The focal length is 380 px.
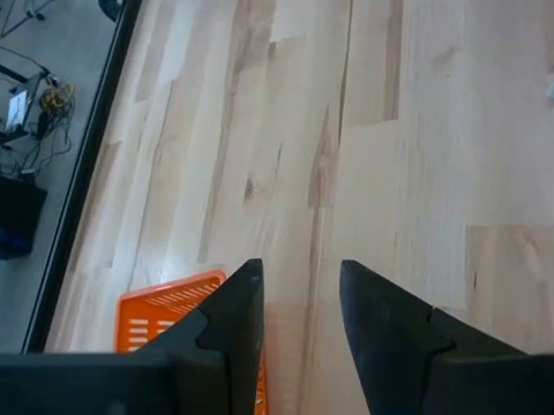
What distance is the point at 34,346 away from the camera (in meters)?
0.424

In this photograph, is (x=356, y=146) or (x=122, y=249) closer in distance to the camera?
(x=356, y=146)

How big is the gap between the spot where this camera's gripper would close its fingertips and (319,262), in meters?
0.162

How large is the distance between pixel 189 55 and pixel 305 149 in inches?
9.15

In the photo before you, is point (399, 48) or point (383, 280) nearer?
point (383, 280)

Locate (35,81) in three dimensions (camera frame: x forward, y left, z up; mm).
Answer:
(2767, 1829, 955)

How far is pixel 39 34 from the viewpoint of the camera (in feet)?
11.209

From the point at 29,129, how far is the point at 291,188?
308.9 cm

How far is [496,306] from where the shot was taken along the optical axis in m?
0.202

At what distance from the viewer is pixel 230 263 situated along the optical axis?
12.35 inches

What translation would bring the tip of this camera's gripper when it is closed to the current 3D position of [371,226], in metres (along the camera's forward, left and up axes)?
(0.146, -0.056, 0.007)

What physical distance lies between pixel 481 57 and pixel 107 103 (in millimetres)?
461

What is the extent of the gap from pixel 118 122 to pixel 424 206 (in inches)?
16.24

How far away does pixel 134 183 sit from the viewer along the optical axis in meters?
0.429

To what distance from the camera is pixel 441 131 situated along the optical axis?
249mm

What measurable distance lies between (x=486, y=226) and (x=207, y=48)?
35.2 centimetres

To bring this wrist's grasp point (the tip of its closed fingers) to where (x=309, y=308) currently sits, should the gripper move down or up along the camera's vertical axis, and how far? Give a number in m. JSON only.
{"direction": "down", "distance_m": 0.051}

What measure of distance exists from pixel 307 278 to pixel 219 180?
13.5 cm

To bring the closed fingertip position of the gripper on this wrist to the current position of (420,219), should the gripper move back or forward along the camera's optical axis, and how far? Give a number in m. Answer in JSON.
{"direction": "forward", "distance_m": 0.129}

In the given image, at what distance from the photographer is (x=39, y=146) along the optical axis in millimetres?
2651

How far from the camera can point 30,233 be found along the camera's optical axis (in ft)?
7.454

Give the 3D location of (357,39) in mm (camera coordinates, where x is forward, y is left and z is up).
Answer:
(311, -66, 139)

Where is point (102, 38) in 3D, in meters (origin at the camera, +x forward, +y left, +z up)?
(2.627, 1.247, 1.205)

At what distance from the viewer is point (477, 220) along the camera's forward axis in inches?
8.68

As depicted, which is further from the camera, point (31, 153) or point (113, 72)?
point (31, 153)

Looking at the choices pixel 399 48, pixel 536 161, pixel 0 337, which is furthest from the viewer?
pixel 0 337

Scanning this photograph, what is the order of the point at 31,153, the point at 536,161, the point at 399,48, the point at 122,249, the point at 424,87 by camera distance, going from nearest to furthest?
the point at 536,161, the point at 424,87, the point at 399,48, the point at 122,249, the point at 31,153
